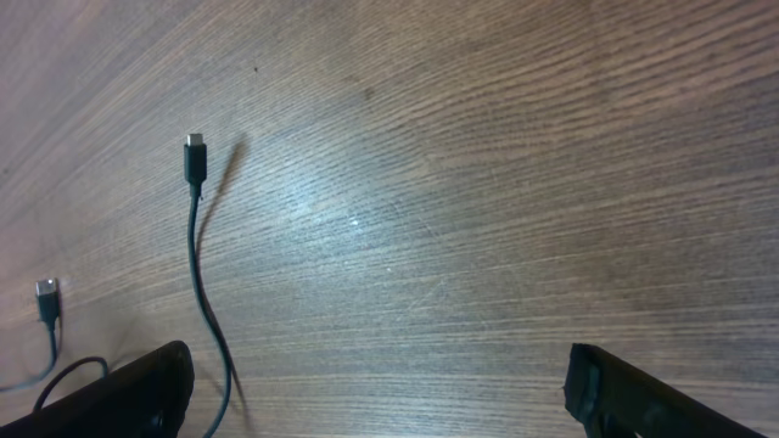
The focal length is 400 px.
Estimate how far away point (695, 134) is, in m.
0.13
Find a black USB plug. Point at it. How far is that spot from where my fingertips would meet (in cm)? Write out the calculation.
Where the fingertips would meet: pixel (384, 363), depth ≈ 9.5 cm
Black USB plug: pixel (196, 158), depth ≈ 24.4 cm
Ahead = object depth − fingertip depth = 24.4 − 9.5 = 14.9 cm
Right of the fingertips ≈ -11.7 cm
Down from the fingertips ≈ -7.2 cm
Distance = √(ahead² + right² + down²) = √(14.9² + (-11.7)² + (-7.2)²) = 20.3 cm
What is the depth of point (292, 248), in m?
0.22
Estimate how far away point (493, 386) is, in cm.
17.5
